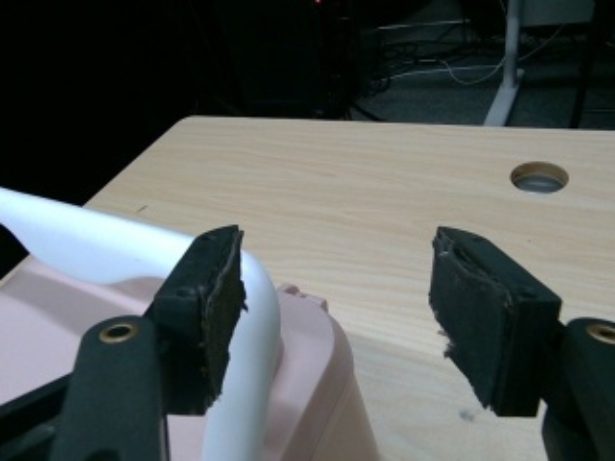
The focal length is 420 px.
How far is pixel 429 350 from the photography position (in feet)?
1.013

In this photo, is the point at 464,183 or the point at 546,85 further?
the point at 546,85

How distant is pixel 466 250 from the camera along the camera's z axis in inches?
3.49

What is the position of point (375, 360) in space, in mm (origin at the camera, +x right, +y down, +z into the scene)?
(51, 97, 313)

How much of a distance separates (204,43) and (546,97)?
1.251m

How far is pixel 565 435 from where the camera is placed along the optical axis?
6.5 cm

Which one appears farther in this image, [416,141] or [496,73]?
[496,73]

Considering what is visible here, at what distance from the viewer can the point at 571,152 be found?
420 millimetres

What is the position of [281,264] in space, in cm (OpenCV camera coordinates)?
(-2.5, 3.3, 40.7)

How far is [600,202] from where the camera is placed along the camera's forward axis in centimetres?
36.6

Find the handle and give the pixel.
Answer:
[87, 235]

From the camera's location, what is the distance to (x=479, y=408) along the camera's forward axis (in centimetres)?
27.3

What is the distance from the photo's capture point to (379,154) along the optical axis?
0.496m

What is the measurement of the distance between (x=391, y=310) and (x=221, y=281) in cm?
28.0

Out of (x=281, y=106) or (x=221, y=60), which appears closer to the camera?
(x=221, y=60)

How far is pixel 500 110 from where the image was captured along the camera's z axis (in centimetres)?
150.2

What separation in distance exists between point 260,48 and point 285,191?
1.227m

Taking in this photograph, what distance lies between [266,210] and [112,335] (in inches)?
16.09
